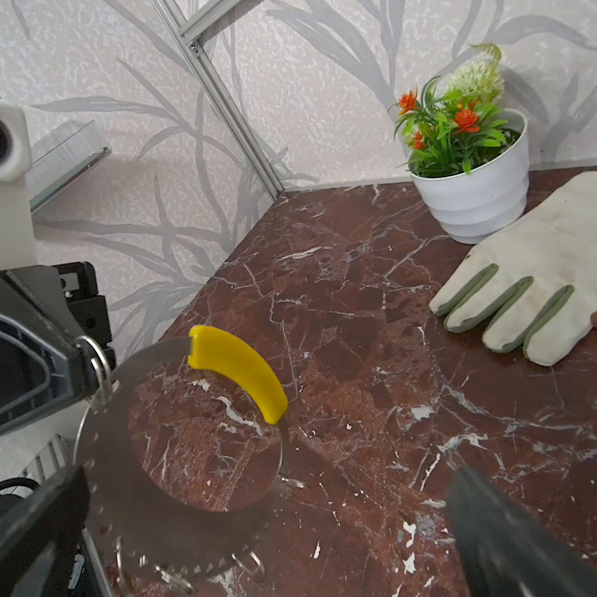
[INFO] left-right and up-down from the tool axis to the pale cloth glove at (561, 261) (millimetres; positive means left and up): -315, -75
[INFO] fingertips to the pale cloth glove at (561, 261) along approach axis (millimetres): 282
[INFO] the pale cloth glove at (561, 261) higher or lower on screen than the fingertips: higher
